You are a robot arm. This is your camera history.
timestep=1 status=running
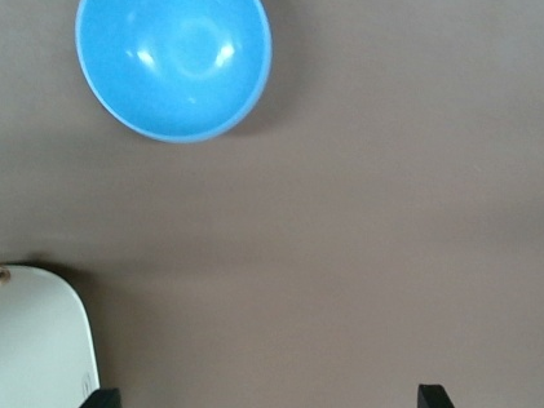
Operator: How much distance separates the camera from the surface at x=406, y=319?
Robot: 46.8 cm
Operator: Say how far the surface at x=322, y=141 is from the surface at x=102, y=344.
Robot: 28.6 cm
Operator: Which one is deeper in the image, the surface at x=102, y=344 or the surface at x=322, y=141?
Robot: The surface at x=102, y=344
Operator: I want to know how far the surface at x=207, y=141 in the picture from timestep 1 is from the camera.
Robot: 43.0 cm
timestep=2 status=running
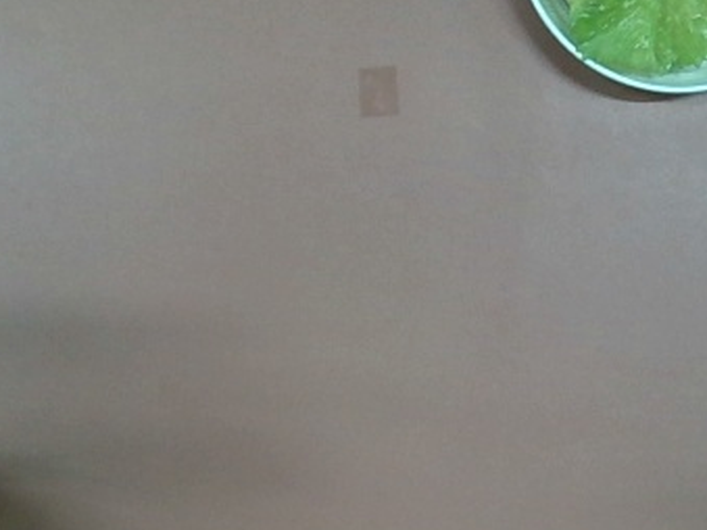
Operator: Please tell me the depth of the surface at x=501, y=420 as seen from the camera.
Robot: 52.5 cm
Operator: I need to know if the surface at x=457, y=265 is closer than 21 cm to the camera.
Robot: No
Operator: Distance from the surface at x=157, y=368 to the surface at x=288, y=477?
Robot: 11.3 cm
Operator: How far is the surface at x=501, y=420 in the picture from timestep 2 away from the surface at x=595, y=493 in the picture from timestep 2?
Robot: 8.1 cm
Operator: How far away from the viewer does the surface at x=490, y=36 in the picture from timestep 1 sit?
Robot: 39.3 cm
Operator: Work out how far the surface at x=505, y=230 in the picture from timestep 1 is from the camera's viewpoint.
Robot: 43.8 cm
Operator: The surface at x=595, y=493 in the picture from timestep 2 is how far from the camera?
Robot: 52.7 cm
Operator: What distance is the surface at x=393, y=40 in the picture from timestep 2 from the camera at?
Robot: 51.3 cm
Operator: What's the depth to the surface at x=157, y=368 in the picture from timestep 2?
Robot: 52.9 cm
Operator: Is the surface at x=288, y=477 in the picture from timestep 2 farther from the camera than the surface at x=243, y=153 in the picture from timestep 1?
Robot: Yes
